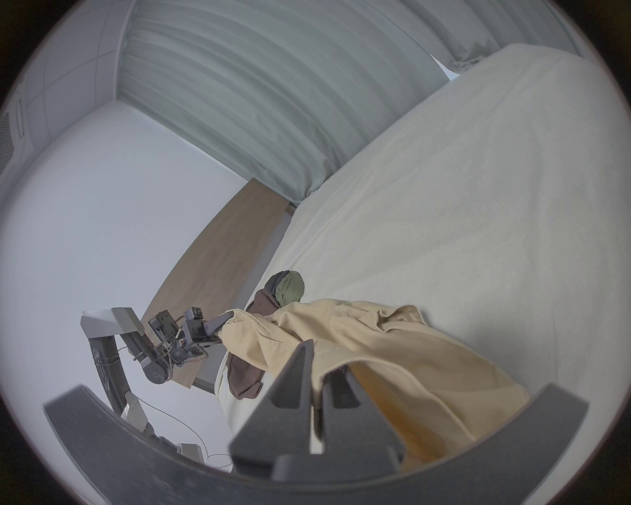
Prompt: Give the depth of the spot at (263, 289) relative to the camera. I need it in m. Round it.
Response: 0.63 m.

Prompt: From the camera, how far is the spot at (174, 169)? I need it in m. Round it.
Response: 1.03 m.

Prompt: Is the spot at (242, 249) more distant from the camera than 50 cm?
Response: Yes.

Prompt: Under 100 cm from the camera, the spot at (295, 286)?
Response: Yes.

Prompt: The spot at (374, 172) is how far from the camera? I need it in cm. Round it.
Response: 58 cm.

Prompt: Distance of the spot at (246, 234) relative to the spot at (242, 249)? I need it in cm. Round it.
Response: 12 cm.

